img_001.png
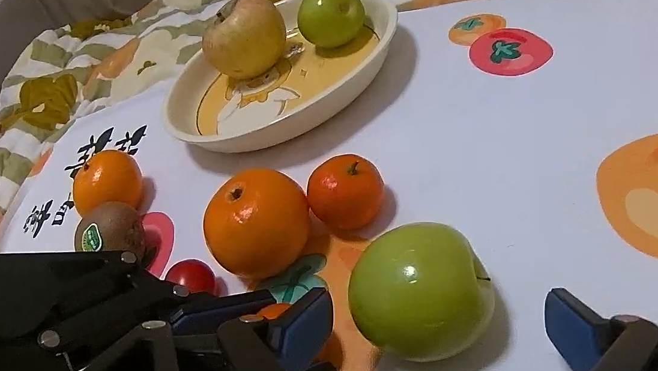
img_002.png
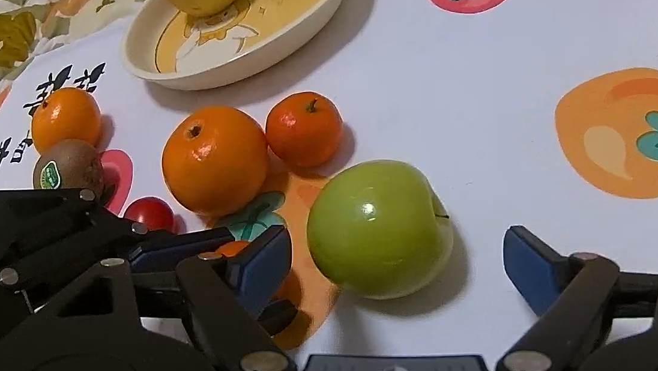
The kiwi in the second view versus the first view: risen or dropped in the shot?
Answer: risen
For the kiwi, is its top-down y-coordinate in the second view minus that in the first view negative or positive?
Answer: negative
